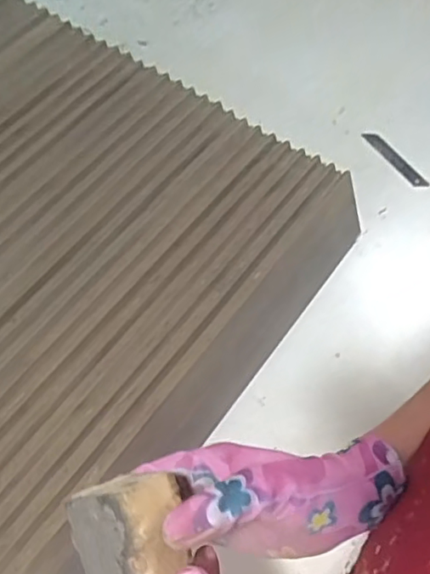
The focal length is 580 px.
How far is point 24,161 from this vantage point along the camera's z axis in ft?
2.044

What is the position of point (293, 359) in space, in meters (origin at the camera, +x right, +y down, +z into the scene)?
(0.076, 0.074, 0.571)

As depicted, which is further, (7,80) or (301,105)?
(301,105)

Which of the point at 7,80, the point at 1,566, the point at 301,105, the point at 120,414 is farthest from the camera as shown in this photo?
the point at 301,105

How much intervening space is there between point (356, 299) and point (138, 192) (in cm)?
24.7

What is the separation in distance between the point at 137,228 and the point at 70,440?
22.3 cm

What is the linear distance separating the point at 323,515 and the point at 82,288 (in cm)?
31.4

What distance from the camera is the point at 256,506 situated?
0.886 ft

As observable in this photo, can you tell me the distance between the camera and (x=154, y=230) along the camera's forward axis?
0.575 m

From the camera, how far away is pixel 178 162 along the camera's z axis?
0.630 m

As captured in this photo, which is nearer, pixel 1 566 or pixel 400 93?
pixel 1 566

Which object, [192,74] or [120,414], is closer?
[120,414]

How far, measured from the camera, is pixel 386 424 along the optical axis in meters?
0.358

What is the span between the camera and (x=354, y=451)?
1.073 feet

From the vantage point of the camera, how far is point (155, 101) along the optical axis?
68.4 cm

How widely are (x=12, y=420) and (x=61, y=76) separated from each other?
1.343 feet

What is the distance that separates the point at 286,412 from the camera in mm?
543

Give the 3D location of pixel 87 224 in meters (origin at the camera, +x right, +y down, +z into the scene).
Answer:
(-0.120, -0.052, 0.573)

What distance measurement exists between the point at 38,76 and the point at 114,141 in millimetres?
124

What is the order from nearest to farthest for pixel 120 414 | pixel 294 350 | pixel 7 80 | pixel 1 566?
1. pixel 1 566
2. pixel 120 414
3. pixel 294 350
4. pixel 7 80

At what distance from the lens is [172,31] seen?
0.895 meters

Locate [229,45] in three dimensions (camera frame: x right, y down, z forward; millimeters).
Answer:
(16, -301, 884)

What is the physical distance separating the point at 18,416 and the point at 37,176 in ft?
0.868
